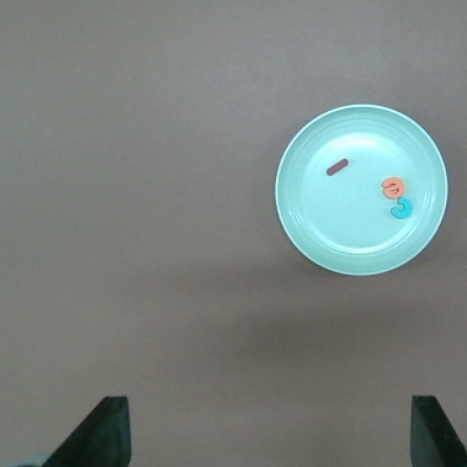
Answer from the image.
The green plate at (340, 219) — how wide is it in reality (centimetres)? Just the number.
19.8

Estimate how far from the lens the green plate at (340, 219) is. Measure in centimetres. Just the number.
57.2

